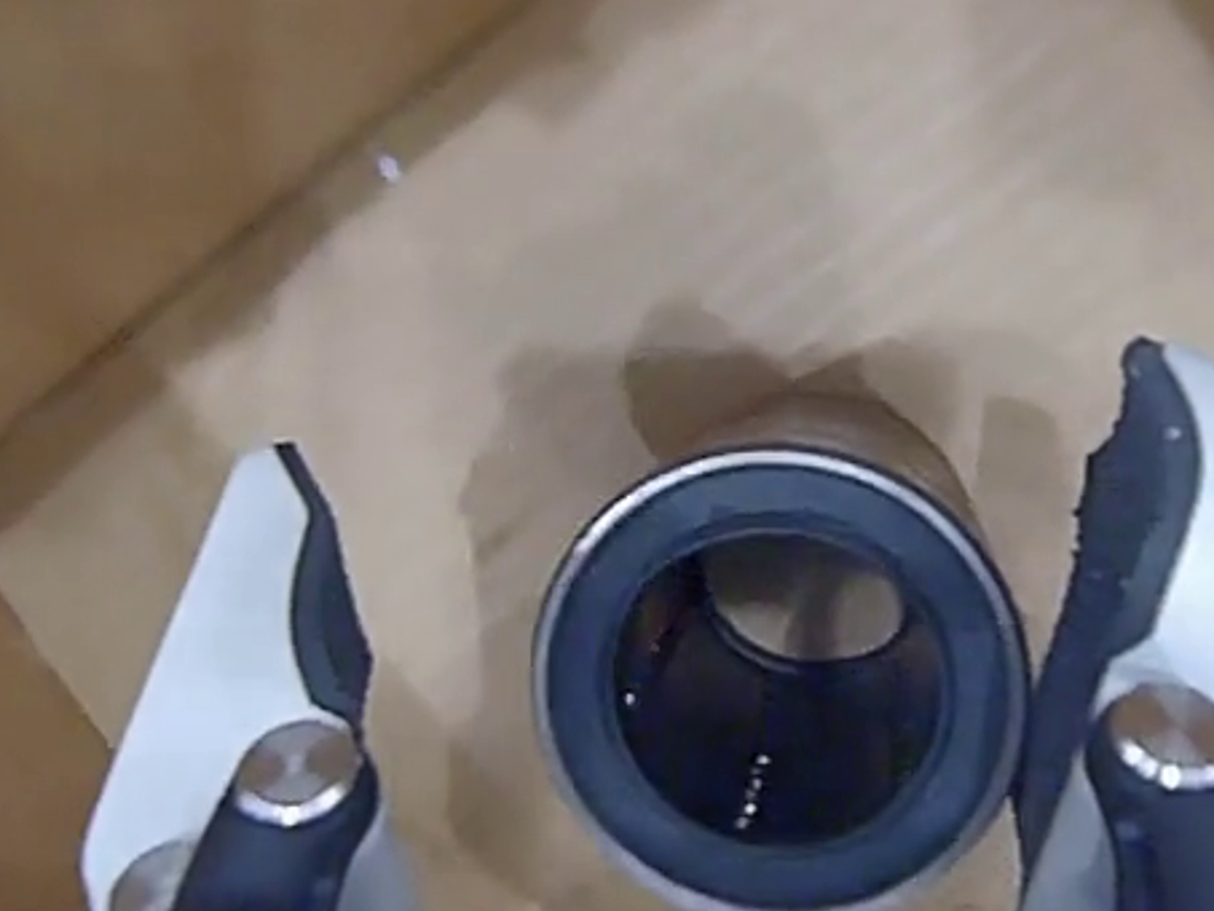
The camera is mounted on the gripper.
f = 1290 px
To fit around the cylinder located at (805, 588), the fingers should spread 1.7 inches.
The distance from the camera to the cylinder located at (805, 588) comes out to 7.5 inches.
